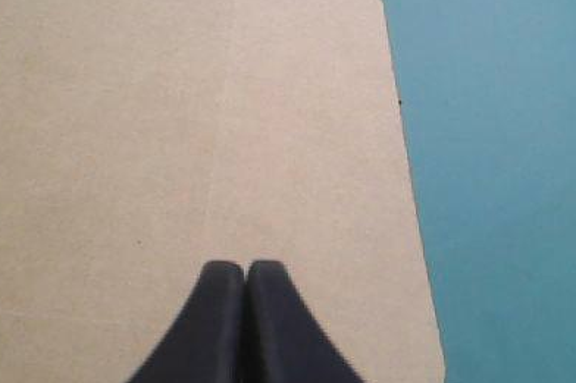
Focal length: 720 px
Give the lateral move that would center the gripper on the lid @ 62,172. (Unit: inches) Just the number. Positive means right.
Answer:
-3.3
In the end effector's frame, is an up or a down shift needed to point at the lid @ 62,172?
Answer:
down
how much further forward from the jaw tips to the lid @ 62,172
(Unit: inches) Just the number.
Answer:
8.1
